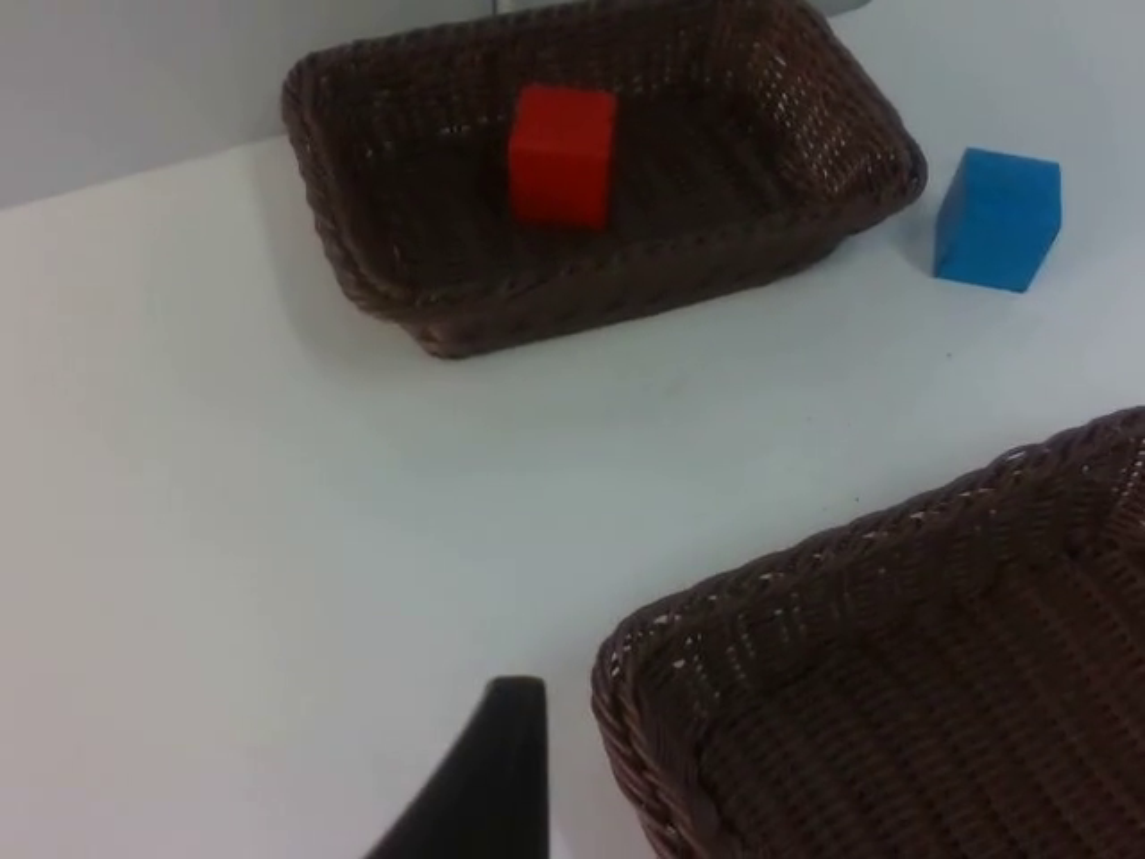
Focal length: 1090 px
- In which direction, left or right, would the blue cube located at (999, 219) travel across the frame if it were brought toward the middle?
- left
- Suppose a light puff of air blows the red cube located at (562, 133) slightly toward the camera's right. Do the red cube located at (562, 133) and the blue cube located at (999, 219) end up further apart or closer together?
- closer together
